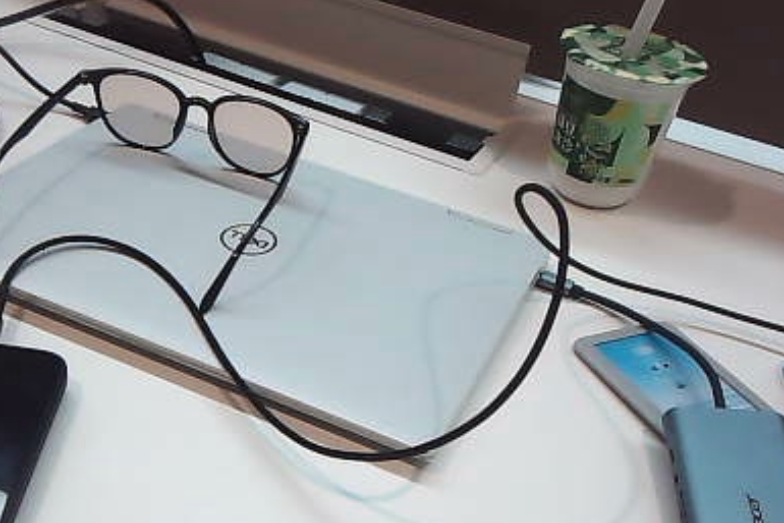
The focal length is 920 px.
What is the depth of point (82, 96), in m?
0.650
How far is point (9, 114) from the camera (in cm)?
61.3
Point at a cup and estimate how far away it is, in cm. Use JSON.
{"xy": [620, 100], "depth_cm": 55.8}
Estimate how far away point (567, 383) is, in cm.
47.0
